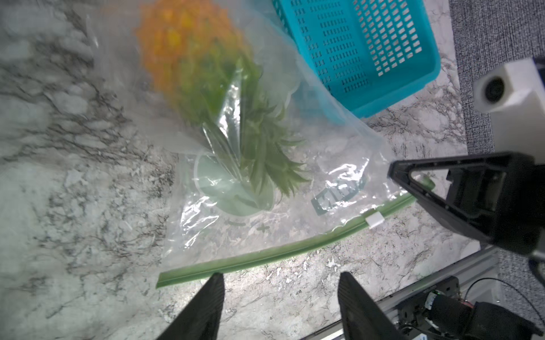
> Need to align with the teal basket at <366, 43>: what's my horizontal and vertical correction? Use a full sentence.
The end effector points straight at the teal basket at <366, 43> after shifting 17.5 cm right and 13.3 cm up.
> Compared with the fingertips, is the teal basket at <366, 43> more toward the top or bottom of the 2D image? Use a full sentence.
The teal basket at <366, 43> is nearer the top of the 2D image than the fingertips.
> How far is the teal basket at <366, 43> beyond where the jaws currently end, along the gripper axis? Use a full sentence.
The axial distance from the jaws to the teal basket at <366, 43> is 38.3 cm.
